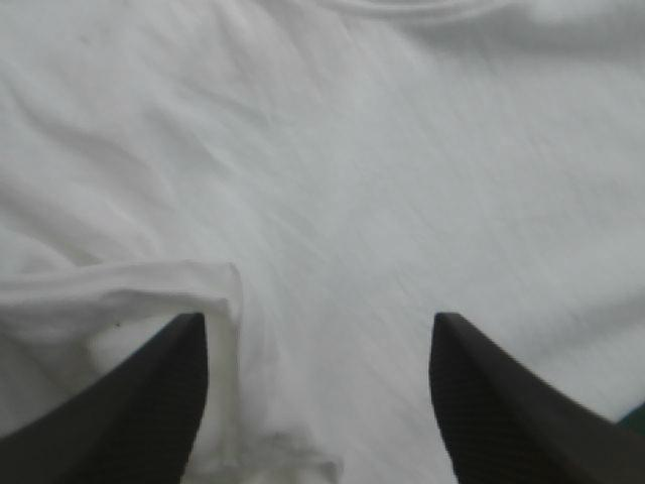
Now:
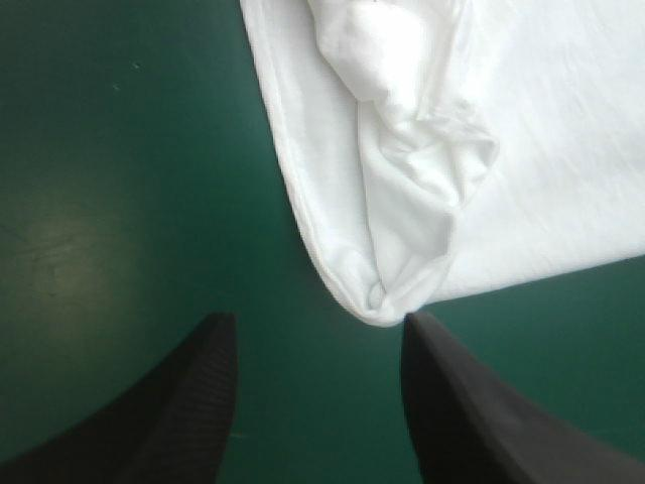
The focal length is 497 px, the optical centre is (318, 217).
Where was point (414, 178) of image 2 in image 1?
out of view
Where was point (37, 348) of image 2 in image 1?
out of view
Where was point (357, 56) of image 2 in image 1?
hidden
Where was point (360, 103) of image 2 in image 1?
hidden
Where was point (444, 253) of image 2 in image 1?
out of view
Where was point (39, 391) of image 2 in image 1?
out of view
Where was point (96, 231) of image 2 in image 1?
out of view
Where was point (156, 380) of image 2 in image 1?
on the gripper
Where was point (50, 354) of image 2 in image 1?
out of view
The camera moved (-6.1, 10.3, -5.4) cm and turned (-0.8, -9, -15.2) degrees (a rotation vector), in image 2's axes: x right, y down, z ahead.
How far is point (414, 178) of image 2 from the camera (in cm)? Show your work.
In image 1: out of view, so can't triangulate
Estimated depth: about 21.5 cm
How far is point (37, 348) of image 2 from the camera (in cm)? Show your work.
In image 1: out of view, so can't triangulate
Estimated depth: about 23.6 cm
